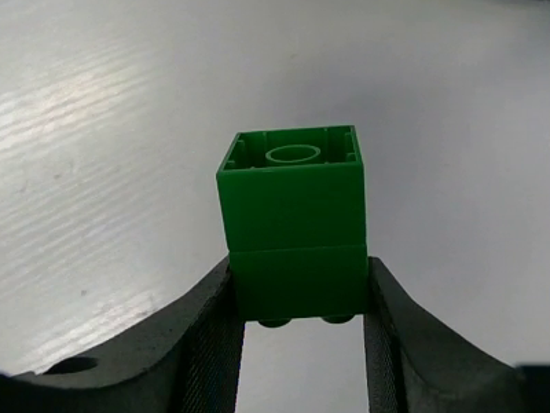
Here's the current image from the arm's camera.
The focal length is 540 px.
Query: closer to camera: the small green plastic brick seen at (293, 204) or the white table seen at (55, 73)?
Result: the small green plastic brick
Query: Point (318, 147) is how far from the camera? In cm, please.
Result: 13.6 cm
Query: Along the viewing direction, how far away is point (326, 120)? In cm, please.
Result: 26.2 cm
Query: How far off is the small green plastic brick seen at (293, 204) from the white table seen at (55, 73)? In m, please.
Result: 0.168 m
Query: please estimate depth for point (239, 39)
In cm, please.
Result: 25.0 cm
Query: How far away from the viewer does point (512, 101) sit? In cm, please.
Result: 27.2 cm
